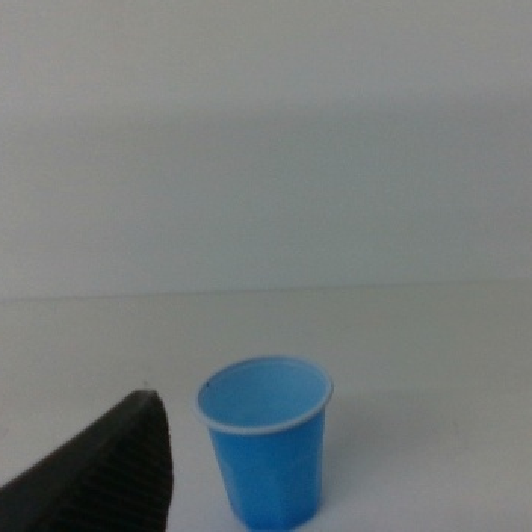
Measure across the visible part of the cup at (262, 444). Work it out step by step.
True size ≈ 5.6 cm
Edge pixels: (213, 444), (322, 444)
Size in the image = 322 - 213 = 109 px
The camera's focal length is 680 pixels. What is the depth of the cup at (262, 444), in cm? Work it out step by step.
Depth = focal length * true size / size in the image = 680 * 5.6 / 109 = 34.9 cm
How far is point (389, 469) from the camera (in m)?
0.410
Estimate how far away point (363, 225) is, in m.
0.638
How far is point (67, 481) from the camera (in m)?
0.085
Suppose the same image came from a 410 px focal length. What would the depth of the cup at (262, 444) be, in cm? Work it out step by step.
Depth = focal length * true size / size in the image = 410 * 5.6 / 109 = 21.1 cm
